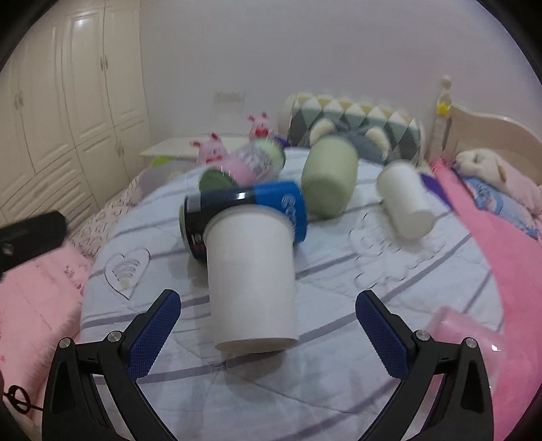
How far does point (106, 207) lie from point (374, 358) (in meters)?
1.52

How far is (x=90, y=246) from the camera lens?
33.32 inches

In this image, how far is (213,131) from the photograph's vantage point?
139.9 cm

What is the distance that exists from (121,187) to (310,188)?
189.1 centimetres

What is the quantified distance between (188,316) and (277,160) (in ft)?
0.77

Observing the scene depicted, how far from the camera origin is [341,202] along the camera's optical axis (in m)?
0.23

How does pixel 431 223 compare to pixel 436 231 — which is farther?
pixel 436 231

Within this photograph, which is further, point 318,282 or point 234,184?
point 234,184

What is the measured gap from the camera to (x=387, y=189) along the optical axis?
23.7cm

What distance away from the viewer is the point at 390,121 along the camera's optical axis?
2.522 ft

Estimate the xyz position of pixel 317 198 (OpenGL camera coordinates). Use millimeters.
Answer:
(60, 40, -241)

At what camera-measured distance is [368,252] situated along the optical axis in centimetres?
20.6

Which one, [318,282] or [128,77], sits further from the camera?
[128,77]

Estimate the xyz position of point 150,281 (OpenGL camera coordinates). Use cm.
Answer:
(-11.4, -4.8, -17.9)

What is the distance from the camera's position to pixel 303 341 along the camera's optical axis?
13.9cm

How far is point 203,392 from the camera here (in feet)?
0.35

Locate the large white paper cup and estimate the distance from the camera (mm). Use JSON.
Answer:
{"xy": [251, 278], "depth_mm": 121}

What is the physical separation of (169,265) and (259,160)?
165 millimetres
